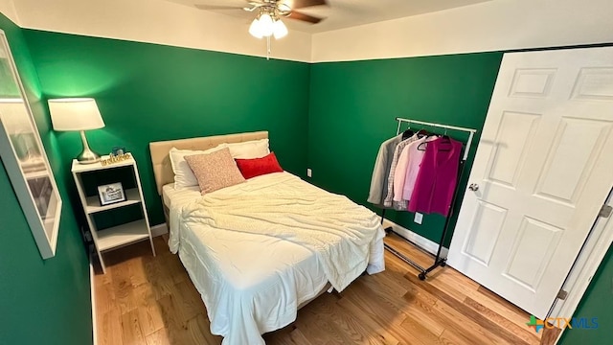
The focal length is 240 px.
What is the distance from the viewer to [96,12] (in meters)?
2.00

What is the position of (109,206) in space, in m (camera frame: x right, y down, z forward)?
(-1.69, 0.29, 2.10)

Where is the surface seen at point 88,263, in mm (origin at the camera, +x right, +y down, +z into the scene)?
(-1876, 779, 2102)

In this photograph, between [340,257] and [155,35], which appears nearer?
[340,257]

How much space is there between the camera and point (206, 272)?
156 centimetres

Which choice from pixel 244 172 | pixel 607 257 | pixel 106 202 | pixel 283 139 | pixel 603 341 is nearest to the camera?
pixel 603 341

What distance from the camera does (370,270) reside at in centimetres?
218

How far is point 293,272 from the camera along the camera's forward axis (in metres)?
1.47

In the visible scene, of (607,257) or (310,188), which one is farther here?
(310,188)

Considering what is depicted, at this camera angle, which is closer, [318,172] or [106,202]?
[106,202]

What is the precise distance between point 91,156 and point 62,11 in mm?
1131

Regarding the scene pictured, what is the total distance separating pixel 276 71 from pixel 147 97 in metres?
1.53

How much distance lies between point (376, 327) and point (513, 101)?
196cm

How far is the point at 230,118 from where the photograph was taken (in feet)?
9.77

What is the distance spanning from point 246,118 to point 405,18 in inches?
80.5

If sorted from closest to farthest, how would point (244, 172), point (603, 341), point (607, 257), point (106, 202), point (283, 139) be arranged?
point (603, 341) → point (607, 257) → point (106, 202) → point (244, 172) → point (283, 139)

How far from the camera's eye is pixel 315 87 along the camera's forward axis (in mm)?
3531

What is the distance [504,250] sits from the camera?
2029 mm

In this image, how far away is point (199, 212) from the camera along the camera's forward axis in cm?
191

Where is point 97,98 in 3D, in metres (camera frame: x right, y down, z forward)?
(-1.85, -0.66, 2.16)

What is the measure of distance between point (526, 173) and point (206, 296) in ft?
8.02

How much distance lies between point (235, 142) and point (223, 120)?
291 mm

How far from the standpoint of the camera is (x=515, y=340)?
174 cm
